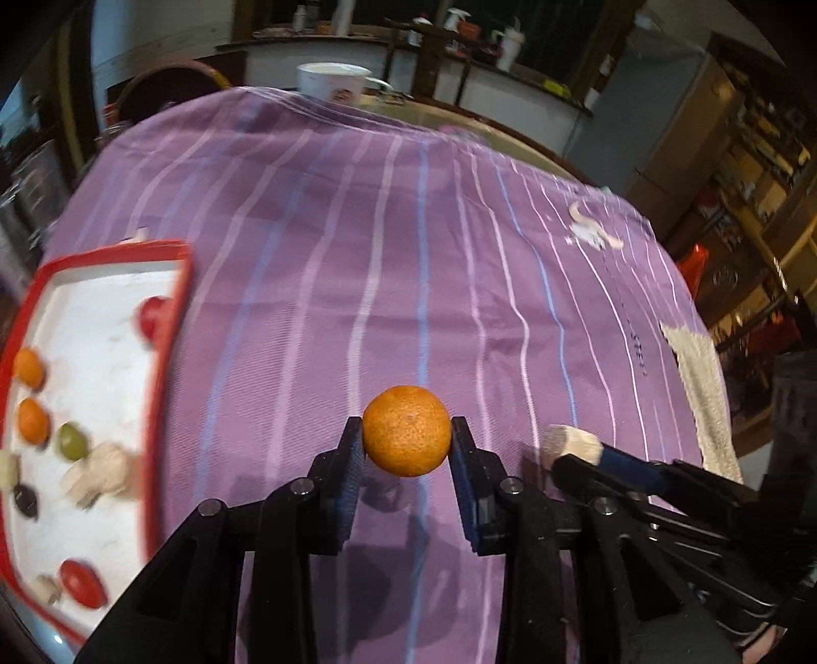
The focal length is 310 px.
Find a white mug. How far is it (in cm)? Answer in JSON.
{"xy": [330, 81], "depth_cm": 30.0}
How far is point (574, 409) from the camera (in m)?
0.222
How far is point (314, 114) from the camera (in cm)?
33.7
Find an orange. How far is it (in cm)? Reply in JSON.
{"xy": [407, 425], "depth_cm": 10.4}
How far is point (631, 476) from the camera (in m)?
0.133
